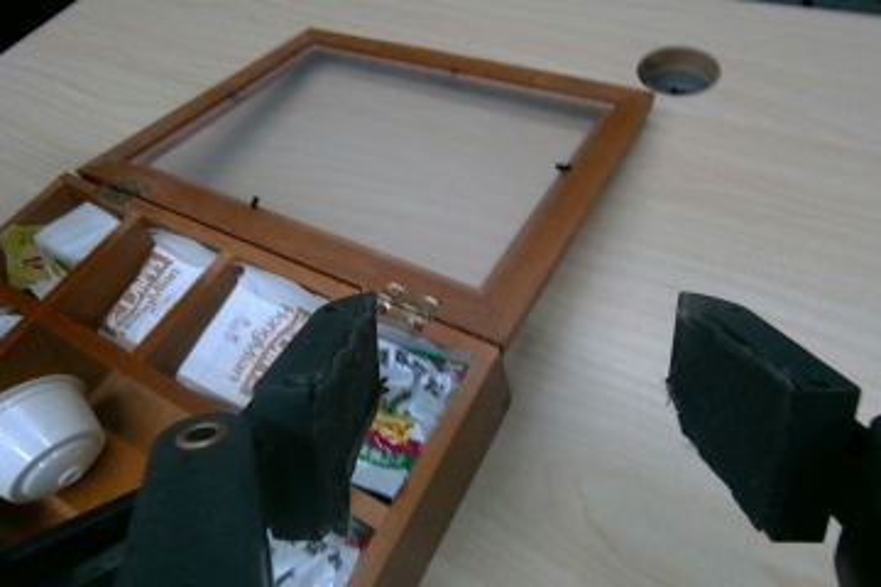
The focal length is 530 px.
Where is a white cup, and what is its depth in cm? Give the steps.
Pixel: (28, 434)
Opposite edges: (2, 391), (53, 492)
Size in the image = √((53 - 2)² + (492 - 391)²) = 113 px
Physical size ≈ 4.5 cm
Distance from the camera = focal length · physical size / size in the image = 530 · 4.5 / 113 = 21.1 cm
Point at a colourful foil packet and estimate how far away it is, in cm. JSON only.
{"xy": [414, 404], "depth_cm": 19.1}
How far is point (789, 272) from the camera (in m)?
0.245
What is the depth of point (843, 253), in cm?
24.6
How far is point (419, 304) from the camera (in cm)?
20.3
